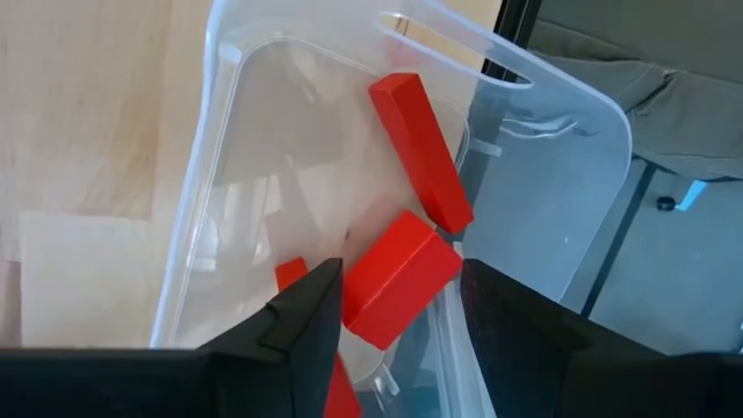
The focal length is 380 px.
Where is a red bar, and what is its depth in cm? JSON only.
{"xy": [398, 94], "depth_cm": 15.0}
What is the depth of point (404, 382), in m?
0.207
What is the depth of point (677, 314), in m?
1.959
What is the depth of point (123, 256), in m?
0.161
